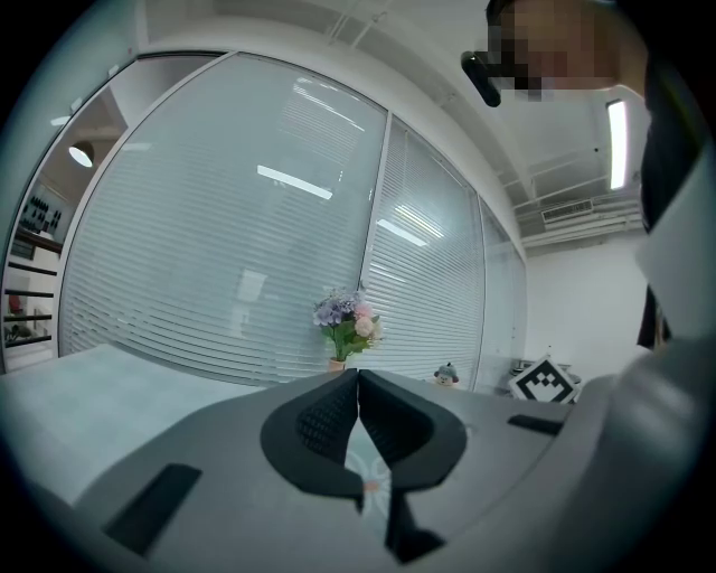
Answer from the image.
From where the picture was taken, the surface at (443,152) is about 108.1 cm away.
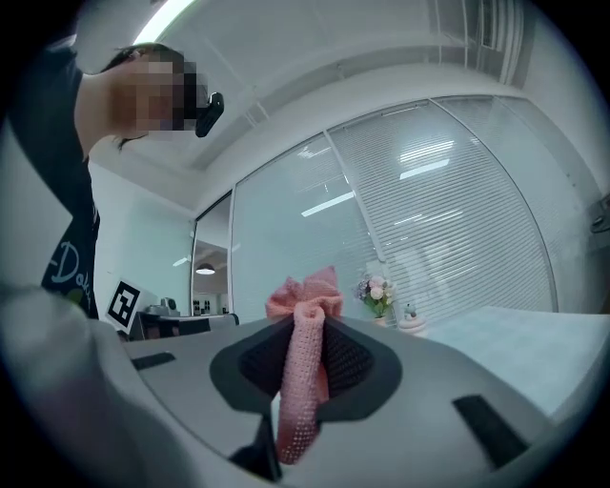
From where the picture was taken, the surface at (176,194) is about 177.0 cm away.
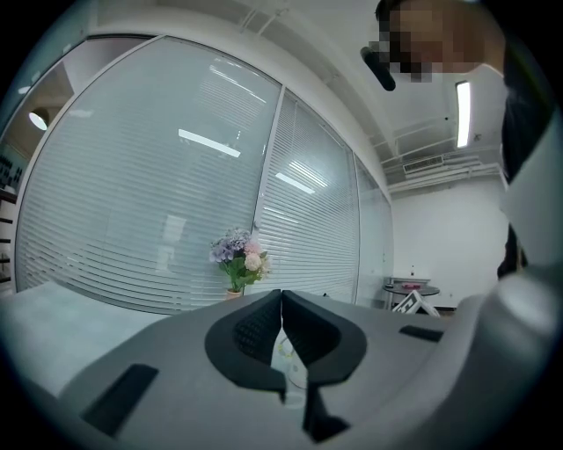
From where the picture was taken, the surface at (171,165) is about 38.3 cm away.
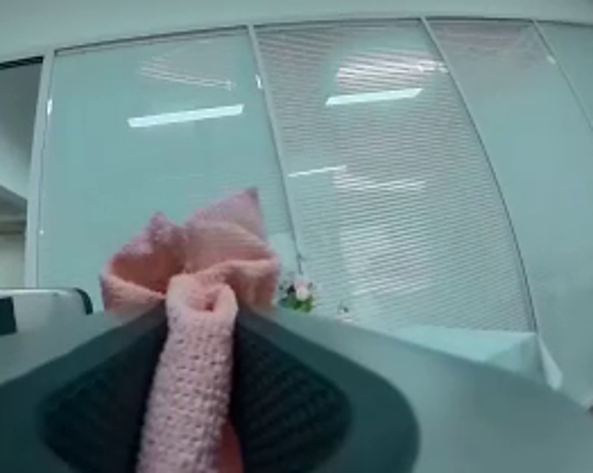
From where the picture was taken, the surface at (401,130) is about 169.2 cm away.
